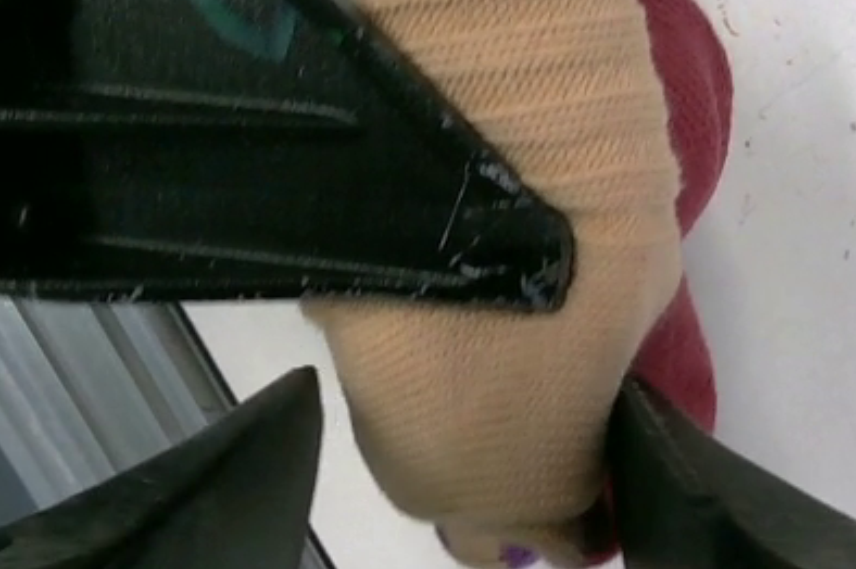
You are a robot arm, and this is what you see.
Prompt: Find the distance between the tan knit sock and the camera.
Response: 125 mm

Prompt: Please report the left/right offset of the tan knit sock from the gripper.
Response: right by 4 mm

